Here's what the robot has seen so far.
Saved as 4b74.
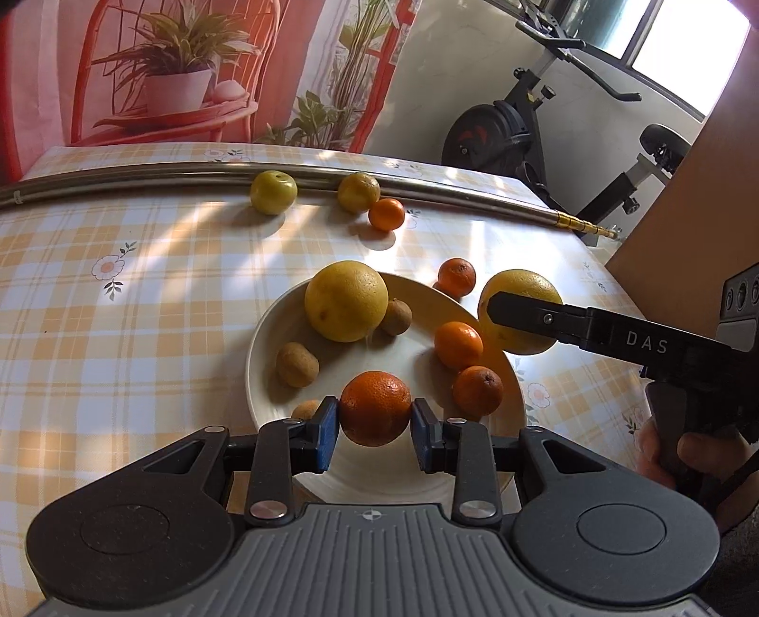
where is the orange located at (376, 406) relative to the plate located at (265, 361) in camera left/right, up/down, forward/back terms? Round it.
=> right by 7 cm, down by 1 cm, back by 8 cm
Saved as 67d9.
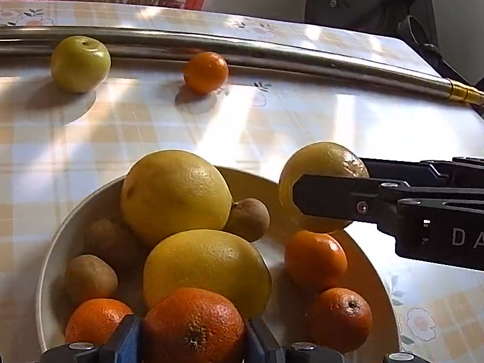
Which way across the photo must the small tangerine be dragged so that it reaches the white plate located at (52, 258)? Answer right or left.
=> left
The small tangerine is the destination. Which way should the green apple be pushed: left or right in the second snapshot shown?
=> right
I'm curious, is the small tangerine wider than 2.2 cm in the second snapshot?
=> yes
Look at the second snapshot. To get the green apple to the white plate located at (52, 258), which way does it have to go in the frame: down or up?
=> down
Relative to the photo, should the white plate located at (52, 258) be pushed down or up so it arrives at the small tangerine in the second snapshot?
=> up
